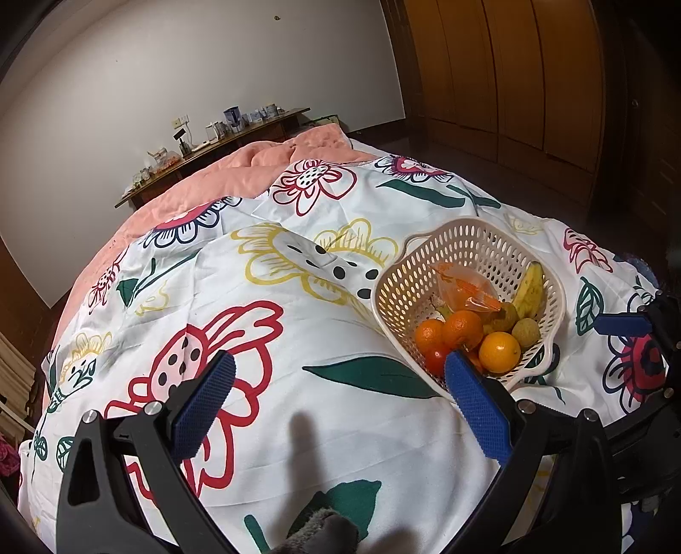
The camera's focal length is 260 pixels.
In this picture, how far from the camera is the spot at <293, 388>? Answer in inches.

5.7

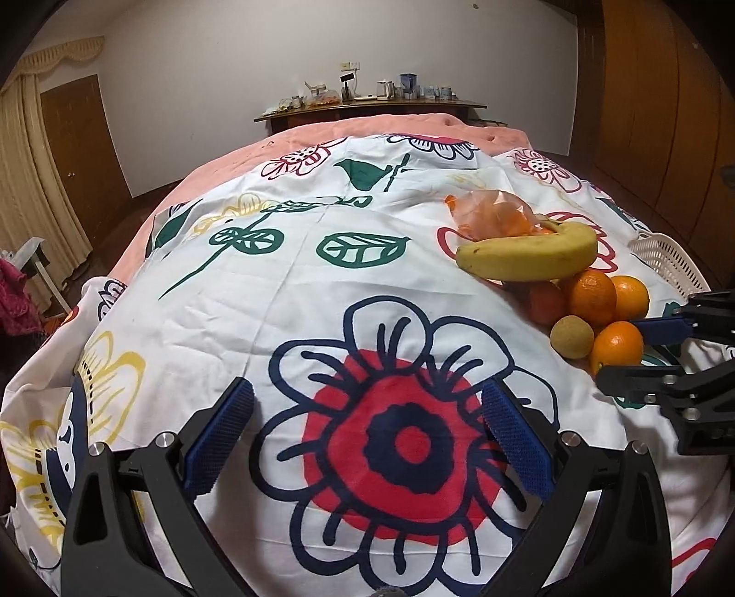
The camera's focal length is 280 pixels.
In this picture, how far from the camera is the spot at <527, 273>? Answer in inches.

5.8

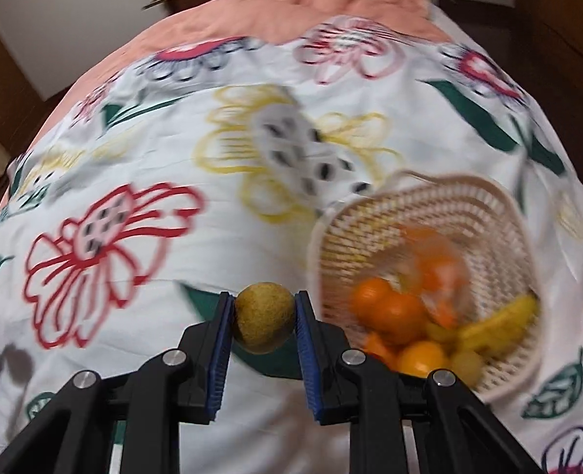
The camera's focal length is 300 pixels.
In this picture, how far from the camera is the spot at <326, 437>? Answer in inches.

5.9

